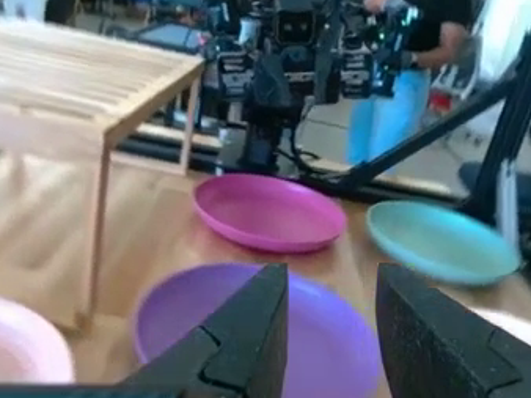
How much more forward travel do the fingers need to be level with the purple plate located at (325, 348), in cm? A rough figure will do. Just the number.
27

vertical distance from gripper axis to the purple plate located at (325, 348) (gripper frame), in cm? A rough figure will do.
22 down

